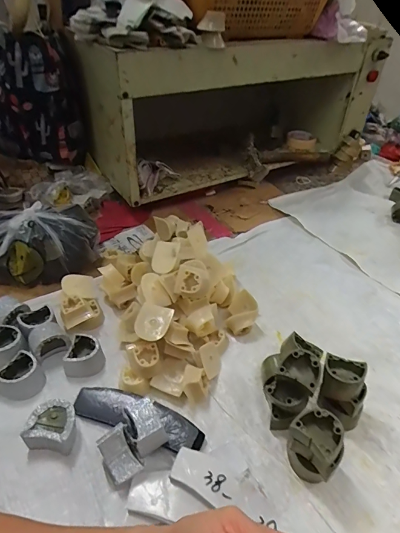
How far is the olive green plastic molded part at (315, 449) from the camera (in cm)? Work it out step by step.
Edge pixels: (316, 406), (316, 483)
Real size ≈ 7.9 cm
Apparent size = 483 - 406 = 77 px
Focal length ≈ 350 px
Distance = focal length × real size / apparent size = 350 × 7.9 / 77 = 35.9 cm
